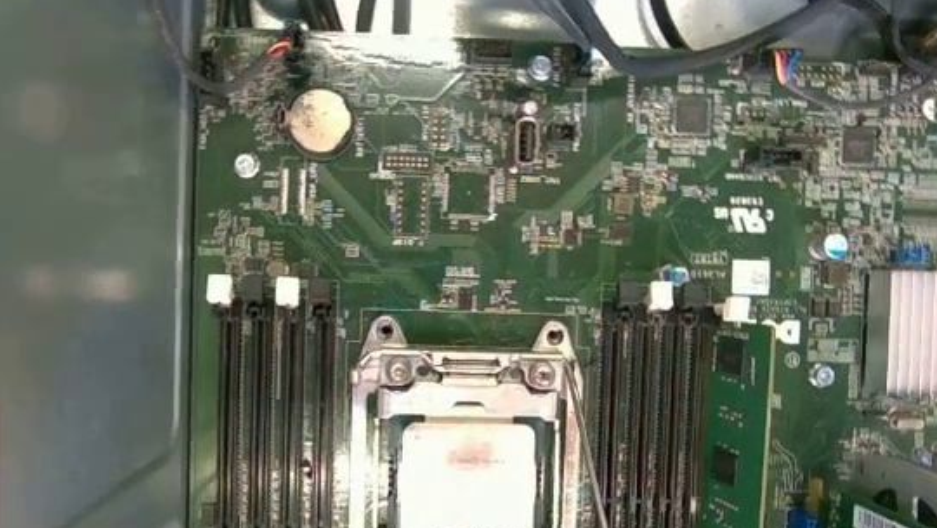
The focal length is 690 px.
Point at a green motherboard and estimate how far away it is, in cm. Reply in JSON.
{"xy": [479, 193], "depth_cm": 22.6}
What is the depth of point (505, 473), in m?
0.221
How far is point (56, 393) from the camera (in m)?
0.143
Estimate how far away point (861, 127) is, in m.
0.231
